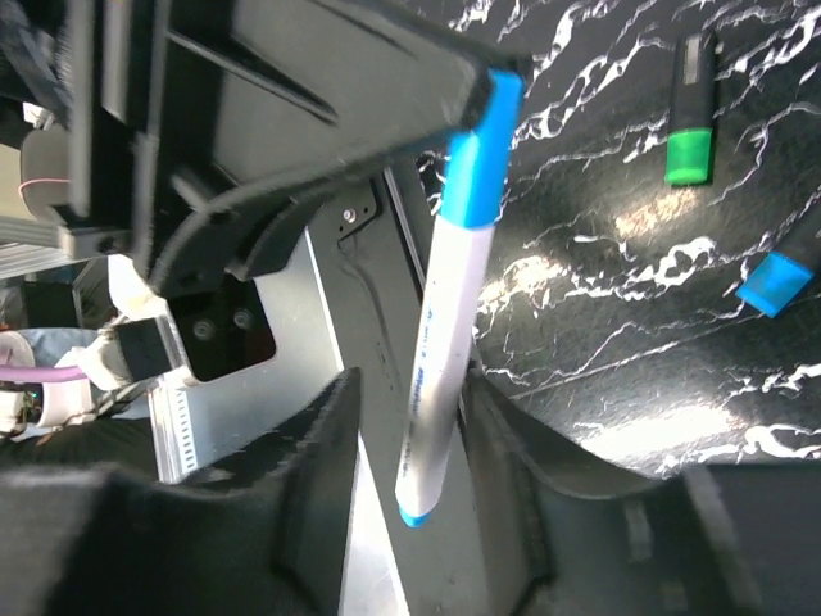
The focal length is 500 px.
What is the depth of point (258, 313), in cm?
21.6
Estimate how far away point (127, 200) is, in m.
0.153
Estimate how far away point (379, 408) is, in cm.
51.9
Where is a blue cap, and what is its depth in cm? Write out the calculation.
Position in the image: (776, 281)
Edge pixels: (757, 268), (791, 299)
Span in the image = sqrt((791 - 757)^2 + (299 - 268)^2) = 46 px
Real span: about 2.6 cm
Distance from the camera = focal length * real span / span in the image = 500 * 2.6 / 46 = 28.3 cm
